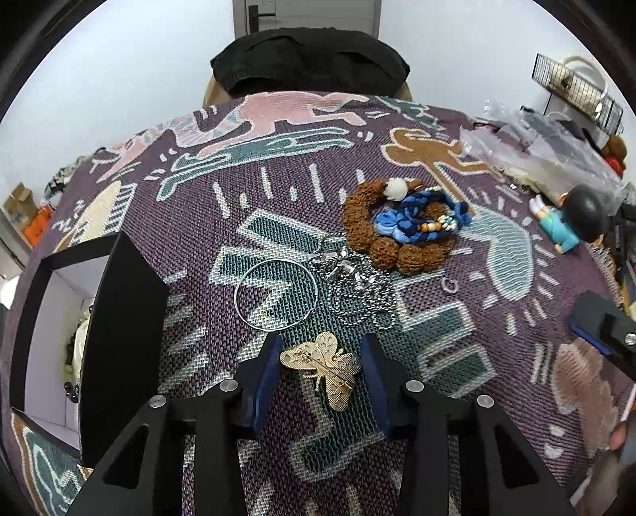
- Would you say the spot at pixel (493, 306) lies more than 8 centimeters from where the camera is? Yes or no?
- yes
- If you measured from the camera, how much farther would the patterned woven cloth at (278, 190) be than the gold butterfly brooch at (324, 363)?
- 8.6 centimeters
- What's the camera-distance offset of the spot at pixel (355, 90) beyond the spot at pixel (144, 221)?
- 24.1 centimeters
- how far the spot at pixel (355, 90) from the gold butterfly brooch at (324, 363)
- 55.6 centimeters
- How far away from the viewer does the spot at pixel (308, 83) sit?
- 44.1 centimeters
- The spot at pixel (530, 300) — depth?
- 14.4 centimeters
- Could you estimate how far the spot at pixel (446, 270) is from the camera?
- 15.9 centimeters
